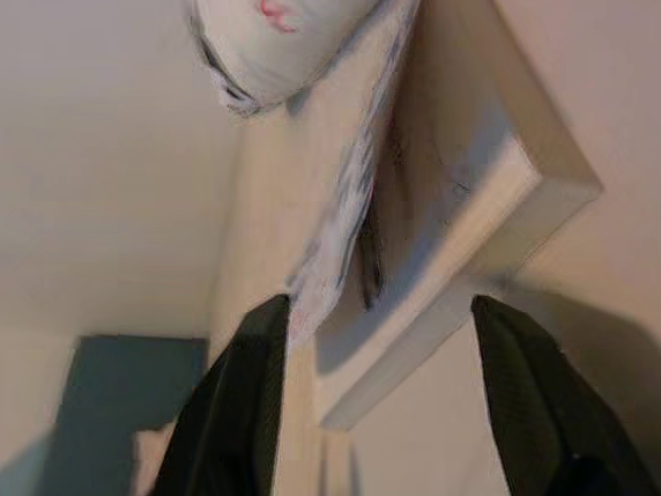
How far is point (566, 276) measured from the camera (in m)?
0.095

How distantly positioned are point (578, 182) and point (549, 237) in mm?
14

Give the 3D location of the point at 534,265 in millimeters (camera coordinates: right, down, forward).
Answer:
(45, 4, 102)

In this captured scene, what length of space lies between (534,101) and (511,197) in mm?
26

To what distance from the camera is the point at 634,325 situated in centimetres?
8.5

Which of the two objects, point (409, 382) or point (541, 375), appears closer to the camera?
point (541, 375)

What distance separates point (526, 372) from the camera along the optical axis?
78 mm

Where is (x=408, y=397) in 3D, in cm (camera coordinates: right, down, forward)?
(2.3, 4.4, 13.8)

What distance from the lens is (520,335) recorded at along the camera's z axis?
8.4 cm

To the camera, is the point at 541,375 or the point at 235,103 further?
the point at 235,103

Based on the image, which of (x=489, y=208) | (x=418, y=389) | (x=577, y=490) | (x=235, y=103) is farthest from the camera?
(x=235, y=103)

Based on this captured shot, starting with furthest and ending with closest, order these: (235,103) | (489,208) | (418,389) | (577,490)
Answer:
(235,103)
(418,389)
(489,208)
(577,490)

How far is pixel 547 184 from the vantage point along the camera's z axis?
8.7cm

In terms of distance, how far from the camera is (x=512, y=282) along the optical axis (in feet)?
0.355

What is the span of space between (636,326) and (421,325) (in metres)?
0.049

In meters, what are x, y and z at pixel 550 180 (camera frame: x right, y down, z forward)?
(0.041, -0.013, 0.087)

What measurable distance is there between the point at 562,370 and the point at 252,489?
53 millimetres

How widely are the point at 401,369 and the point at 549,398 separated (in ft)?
0.234

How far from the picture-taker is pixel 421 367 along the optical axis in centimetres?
13.4

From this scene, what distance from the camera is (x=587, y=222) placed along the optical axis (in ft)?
0.300

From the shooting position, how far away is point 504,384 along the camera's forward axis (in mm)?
85

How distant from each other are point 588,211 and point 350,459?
0.131 metres

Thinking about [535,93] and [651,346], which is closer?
[651,346]
